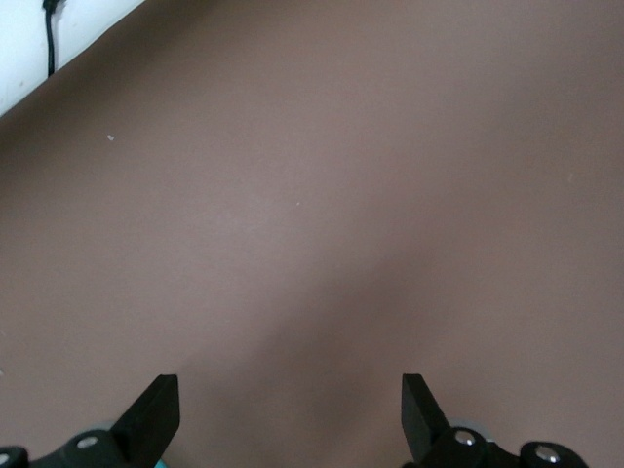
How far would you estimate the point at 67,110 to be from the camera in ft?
1.25

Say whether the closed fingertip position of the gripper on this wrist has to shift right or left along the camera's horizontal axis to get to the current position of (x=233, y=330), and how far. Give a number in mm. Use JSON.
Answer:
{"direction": "left", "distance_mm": 76}

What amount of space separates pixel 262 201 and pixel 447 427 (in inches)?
12.71

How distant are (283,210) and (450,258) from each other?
0.20m

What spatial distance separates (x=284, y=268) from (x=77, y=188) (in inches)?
8.93

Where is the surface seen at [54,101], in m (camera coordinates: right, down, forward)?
(-0.264, -0.138, 0.378)

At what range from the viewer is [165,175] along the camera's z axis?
39.5 centimetres

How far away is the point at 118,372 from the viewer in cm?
39.0

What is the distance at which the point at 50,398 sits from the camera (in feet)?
1.26

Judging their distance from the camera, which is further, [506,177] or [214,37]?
[506,177]

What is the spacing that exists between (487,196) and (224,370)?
13.74 inches

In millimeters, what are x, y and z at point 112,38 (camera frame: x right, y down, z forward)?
(-208, -205, 384)

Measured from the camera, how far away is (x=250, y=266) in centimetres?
40.4

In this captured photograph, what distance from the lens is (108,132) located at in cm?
38.5

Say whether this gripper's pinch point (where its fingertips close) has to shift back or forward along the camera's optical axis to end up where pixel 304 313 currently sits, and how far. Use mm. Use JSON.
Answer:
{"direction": "forward", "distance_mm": 244}

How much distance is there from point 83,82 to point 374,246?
347 mm

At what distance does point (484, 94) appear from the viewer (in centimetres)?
43.0

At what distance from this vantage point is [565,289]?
43.8cm

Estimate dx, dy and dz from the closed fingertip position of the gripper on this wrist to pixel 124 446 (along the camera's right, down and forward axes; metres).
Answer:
(-0.047, 0.000, -0.052)

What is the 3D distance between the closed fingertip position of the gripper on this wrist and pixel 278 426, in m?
0.28

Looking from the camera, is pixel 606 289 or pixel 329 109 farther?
pixel 606 289

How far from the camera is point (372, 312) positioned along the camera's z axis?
0.42m

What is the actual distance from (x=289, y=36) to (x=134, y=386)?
15.94 inches

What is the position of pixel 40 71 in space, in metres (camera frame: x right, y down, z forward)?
(-0.273, -0.166, 0.373)
